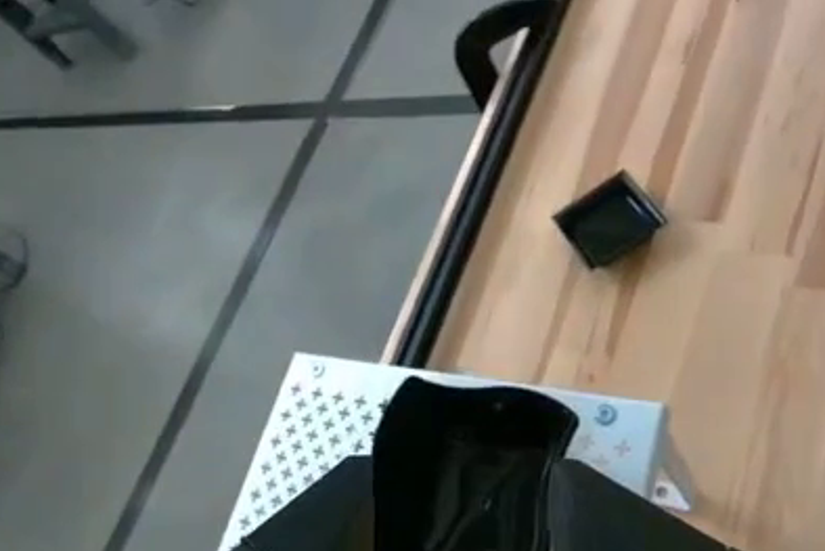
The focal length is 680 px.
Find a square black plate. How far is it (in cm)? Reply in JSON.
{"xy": [612, 221], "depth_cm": 48.8}
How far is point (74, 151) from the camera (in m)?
2.96
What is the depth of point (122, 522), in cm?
188.5
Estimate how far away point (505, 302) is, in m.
0.52
